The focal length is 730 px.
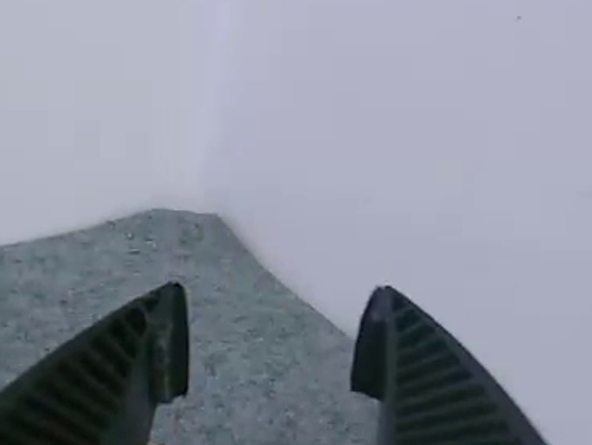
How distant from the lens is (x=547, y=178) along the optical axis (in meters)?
0.399

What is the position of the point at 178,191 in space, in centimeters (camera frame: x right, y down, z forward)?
(-9.9, -2.6, 61.0)

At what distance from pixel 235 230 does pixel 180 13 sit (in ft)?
0.590

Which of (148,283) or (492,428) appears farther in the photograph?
(148,283)

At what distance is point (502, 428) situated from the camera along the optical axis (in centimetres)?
9.4

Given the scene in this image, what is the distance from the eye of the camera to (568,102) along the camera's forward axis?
380 mm

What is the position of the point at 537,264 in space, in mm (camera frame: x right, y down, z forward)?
(133, 22, 418)

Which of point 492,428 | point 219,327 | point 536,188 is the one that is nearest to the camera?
point 492,428

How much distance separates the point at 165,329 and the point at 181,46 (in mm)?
442

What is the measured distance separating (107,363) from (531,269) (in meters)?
0.354

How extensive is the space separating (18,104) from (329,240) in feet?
0.762

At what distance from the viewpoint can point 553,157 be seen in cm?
39.3

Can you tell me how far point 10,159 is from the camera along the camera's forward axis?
489 millimetres

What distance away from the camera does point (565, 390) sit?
1.411ft

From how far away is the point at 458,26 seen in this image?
0.407 metres

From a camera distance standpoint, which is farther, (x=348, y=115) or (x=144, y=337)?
(x=348, y=115)

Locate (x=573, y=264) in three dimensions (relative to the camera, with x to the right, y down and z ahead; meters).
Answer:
(0.146, 0.022, 0.403)

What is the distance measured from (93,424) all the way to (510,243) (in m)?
0.362

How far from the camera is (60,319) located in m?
0.466

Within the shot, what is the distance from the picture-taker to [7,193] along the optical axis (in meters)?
0.501

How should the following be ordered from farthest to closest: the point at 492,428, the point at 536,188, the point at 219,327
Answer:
the point at 219,327, the point at 536,188, the point at 492,428

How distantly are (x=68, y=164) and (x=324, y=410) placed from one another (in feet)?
0.815

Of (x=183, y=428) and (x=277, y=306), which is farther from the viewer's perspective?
(x=277, y=306)
